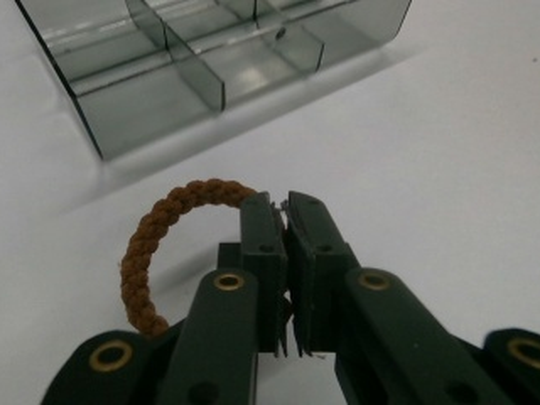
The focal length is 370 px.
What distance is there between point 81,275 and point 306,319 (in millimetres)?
94

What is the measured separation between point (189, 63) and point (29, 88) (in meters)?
0.110

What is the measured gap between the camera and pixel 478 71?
0.225 metres

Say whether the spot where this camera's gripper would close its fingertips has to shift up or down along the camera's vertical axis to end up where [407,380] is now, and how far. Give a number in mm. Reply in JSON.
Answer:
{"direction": "down", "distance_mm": 16}

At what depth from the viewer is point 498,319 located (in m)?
0.137

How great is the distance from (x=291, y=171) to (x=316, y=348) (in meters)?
0.100

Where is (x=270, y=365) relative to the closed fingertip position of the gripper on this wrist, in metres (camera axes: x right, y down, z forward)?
(-0.001, 0.046, 0.007)

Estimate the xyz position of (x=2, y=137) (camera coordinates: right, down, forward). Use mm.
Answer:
(-131, -32, 168)

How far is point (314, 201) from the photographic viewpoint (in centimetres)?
10.7

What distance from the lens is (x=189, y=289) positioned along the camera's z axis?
0.437 feet

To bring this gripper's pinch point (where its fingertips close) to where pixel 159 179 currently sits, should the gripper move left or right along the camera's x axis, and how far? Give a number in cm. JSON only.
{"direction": "left", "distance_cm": 5.0}

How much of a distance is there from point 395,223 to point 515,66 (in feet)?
0.491

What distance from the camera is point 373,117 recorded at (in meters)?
0.195

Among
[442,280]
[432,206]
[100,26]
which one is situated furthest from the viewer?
[100,26]

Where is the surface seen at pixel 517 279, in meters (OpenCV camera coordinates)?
(0.095, 0.030, 0.147)

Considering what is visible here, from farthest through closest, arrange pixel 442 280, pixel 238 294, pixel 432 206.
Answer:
pixel 432 206, pixel 442 280, pixel 238 294

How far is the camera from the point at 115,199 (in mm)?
153

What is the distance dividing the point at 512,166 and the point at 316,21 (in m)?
0.115

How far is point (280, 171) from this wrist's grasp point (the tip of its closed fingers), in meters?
0.060

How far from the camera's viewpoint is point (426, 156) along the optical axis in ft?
0.597

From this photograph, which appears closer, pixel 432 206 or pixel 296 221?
pixel 296 221

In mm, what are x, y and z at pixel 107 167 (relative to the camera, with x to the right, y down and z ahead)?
(-75, -16, 163)

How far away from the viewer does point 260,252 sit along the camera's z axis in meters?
0.079

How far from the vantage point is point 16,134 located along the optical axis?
0.170 meters

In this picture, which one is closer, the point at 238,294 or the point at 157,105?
the point at 238,294

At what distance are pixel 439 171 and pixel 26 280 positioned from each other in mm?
182

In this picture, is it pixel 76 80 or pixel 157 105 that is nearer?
pixel 157 105
